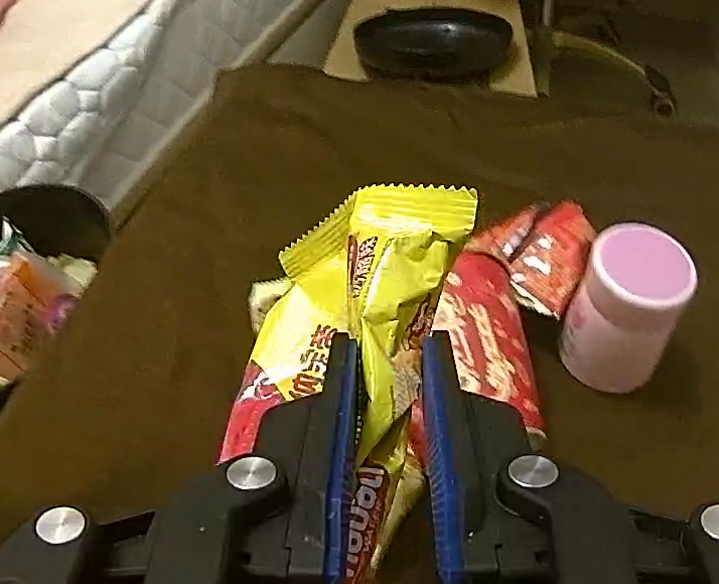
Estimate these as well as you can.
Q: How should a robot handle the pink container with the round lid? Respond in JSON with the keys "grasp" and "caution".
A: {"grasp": "close the jaws around the sides of the body and keep it upright", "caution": "apply moderate force and avoid tipping it over"}
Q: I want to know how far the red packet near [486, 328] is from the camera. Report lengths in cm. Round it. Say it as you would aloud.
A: Twenty-five centimetres
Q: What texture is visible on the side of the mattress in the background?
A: The side of the mattress has a quilted, padded texture.
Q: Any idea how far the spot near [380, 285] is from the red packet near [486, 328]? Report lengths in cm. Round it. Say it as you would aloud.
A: Thirteen centimetres
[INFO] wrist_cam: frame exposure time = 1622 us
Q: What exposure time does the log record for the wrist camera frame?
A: The log records an exposure time of 1622 us.
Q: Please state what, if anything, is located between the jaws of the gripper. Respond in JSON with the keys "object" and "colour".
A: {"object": "crinkled snack packet", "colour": "yellow"}
